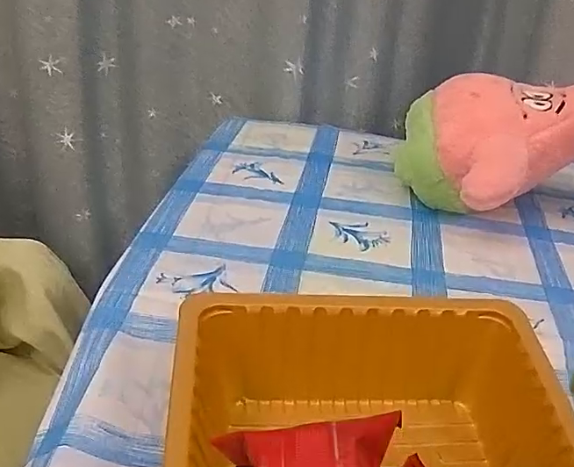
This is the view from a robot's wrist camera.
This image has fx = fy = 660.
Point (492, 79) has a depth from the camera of 0.609 m.
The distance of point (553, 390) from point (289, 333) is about 0.158 m.
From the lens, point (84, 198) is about 0.951 m away.
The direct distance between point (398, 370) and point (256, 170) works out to 0.342 m.
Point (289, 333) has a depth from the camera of 0.388 m.
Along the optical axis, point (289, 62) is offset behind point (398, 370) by 0.422 m.
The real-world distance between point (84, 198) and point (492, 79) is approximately 0.614 m.
